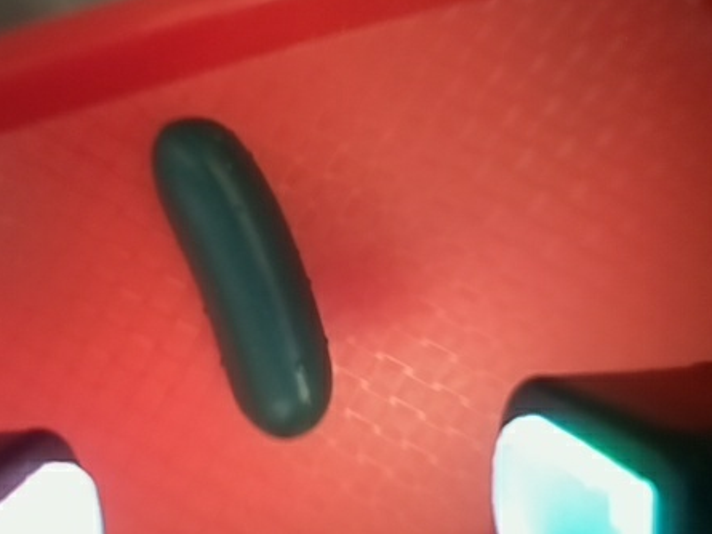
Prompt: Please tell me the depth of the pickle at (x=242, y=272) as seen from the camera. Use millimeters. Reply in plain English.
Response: The depth of the pickle at (x=242, y=272) is 108 mm.

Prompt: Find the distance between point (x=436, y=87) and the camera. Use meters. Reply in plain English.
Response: In camera coordinates, point (x=436, y=87) has a depth of 0.123 m.

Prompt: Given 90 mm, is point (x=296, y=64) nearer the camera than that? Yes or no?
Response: No.

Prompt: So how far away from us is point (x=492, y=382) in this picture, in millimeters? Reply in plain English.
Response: In this image, the depth of point (x=492, y=382) is roughly 128 mm.

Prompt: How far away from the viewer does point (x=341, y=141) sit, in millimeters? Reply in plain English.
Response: Point (x=341, y=141) lies at roughly 122 mm from the camera.

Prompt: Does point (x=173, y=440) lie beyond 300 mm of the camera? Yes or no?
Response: No.

